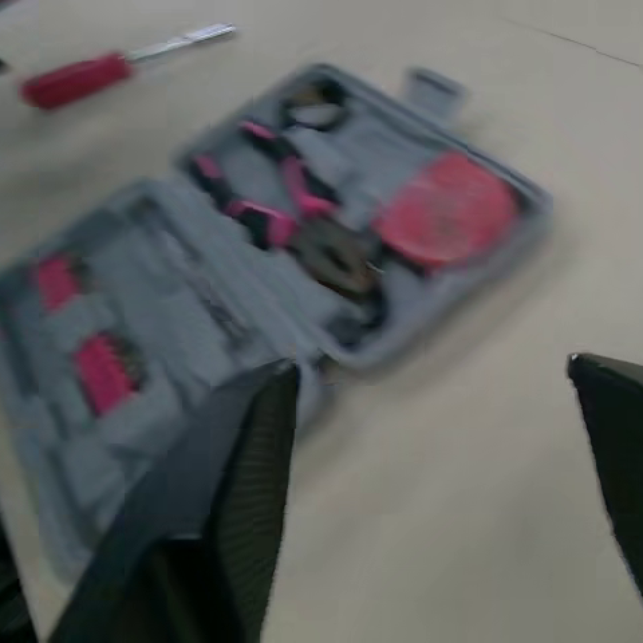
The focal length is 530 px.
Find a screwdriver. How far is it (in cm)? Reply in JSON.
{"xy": [70, 83], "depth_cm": 41.8}
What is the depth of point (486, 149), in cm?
26.8
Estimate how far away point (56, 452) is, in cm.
22.9
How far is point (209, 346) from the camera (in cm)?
23.6
